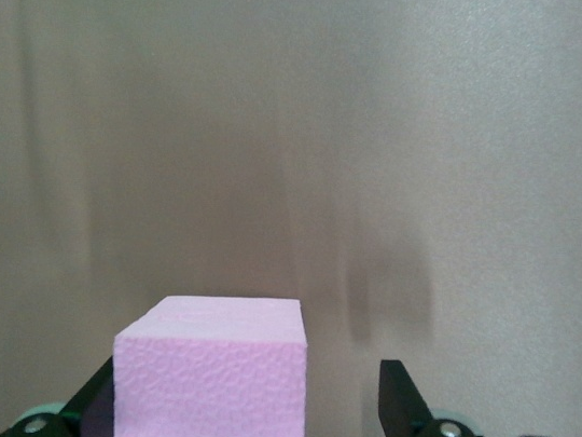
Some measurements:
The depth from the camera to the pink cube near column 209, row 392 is 12.4 centimetres.
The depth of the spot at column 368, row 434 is 17.9 centimetres.
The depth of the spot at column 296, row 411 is 12.3 centimetres.
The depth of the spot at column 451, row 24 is 17.1 centimetres.
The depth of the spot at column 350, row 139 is 18.0 centimetres.
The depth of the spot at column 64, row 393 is 21.5 centimetres.
